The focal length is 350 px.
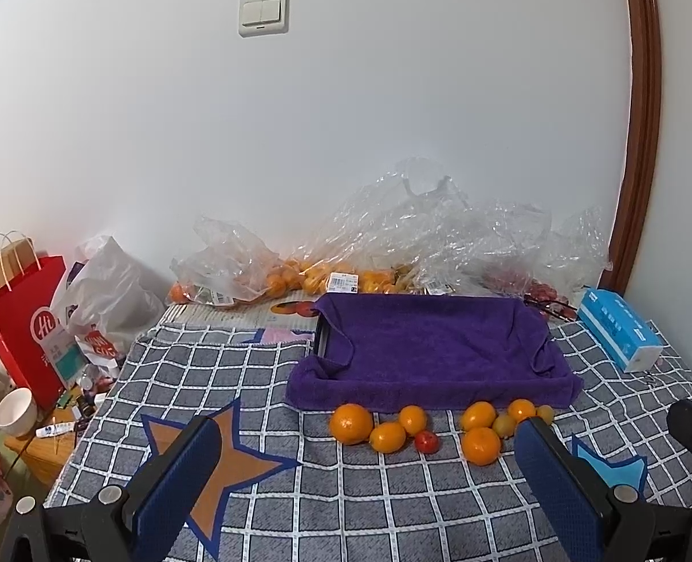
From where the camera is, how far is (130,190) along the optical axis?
2.027ft

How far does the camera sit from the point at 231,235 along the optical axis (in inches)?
18.84

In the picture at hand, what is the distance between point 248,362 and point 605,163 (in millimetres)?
810

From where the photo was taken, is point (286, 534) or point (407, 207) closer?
point (286, 534)

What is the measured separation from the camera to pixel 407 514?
0.254 m

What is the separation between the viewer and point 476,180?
62.8cm

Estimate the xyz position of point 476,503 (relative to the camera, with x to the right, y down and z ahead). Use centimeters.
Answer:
(11.7, 19.9, 25.7)

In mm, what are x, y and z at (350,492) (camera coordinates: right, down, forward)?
(2, 191, 280)

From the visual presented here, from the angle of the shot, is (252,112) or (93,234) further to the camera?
(93,234)

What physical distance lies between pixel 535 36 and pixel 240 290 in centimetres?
72.3

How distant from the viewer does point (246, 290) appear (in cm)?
54.6

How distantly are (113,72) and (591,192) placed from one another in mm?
1038

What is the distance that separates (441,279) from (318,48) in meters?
0.463

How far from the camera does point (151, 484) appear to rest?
6.4 centimetres

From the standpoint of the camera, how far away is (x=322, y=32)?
0.509 metres

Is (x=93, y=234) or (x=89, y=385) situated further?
(x=93, y=234)

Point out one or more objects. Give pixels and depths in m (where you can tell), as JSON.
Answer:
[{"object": "cup", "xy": [15, 412]}, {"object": "red paper bag", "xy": [26, 322]}, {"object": "small red tomato", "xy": [425, 442], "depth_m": 0.319}, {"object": "purple towel", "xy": [432, 350], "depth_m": 0.473}]

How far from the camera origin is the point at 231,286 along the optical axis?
0.534 metres
